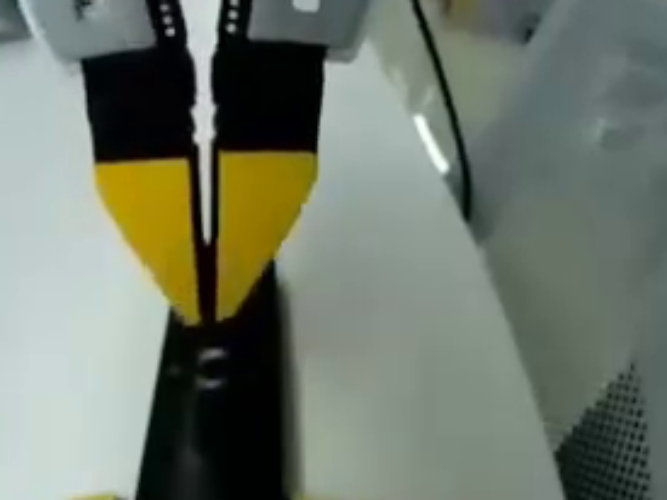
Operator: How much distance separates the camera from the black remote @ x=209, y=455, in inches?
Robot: 4.9 inches.
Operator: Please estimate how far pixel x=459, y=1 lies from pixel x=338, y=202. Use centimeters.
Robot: 456.7 centimeters or so.
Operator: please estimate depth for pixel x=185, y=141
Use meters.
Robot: About 0.105 meters from the camera.
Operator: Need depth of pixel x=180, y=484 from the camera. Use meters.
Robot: Estimated at 0.116 meters.
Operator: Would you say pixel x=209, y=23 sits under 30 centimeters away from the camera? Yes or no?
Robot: no
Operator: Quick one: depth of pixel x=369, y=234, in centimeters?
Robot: Somewhere near 24.2 centimeters.
